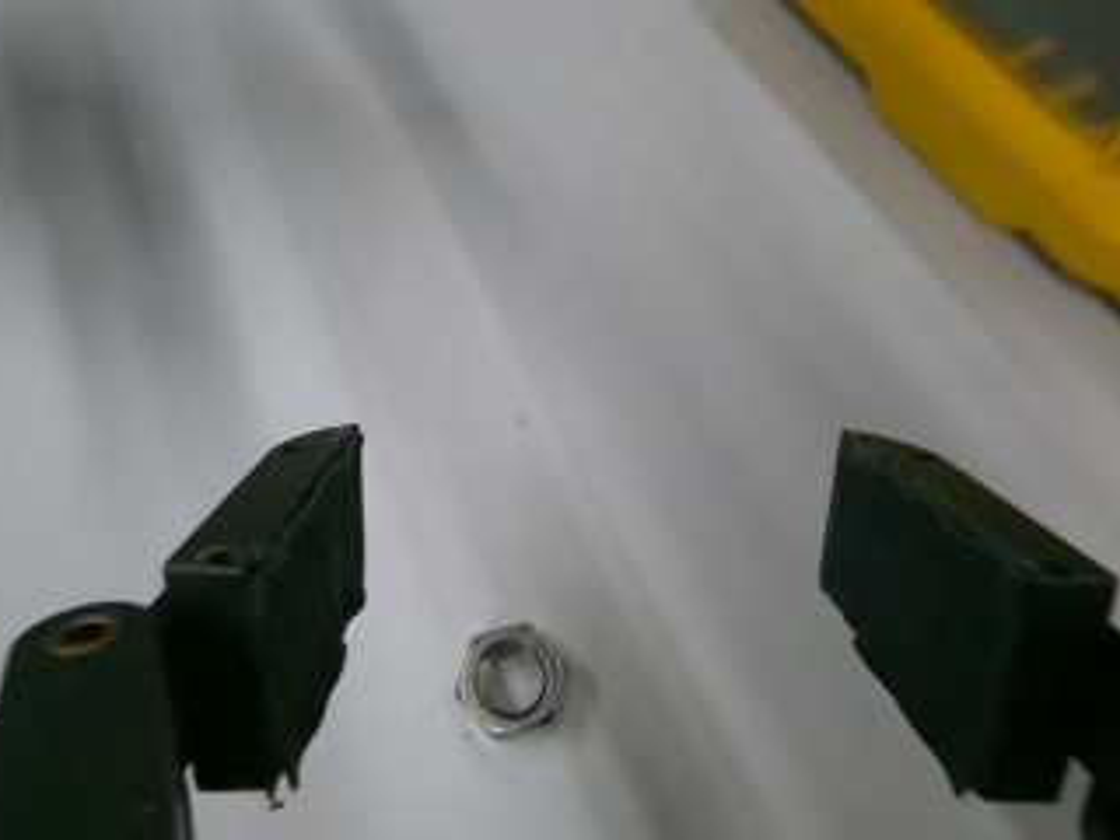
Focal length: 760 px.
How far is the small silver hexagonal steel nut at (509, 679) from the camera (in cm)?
14.9
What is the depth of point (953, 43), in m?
0.20
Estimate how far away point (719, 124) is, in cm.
22.8
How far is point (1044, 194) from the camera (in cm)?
18.2
